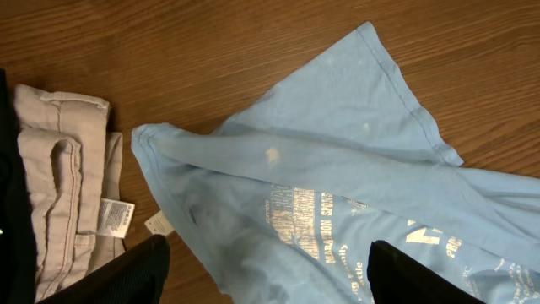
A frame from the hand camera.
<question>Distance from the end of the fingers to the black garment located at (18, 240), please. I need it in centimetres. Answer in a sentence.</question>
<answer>From the fingertips, the distance to the black garment located at (18, 240) comes to 25.1 centimetres.</answer>
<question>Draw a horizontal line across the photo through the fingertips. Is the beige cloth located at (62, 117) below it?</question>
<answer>No.</answer>
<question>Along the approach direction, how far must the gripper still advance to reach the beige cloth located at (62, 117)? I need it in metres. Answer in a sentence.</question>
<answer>The remaining forward travel before the fingers are even with the beige cloth located at (62, 117) is 0.170 metres.</answer>
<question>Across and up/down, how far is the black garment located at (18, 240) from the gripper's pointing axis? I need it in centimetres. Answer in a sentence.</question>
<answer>The in-plane displacement from the gripper axis to the black garment located at (18, 240) amounts to 21.1 centimetres to the left and 9.4 centimetres down.</answer>
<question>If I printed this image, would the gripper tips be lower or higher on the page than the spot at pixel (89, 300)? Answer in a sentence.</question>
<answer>The gripper tips are higher in the image.</answer>
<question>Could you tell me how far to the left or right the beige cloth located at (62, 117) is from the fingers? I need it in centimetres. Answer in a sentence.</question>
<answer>Laterally, the beige cloth located at (62, 117) lies away from the gripper tips by 19.3 centimetres to the left.</answer>
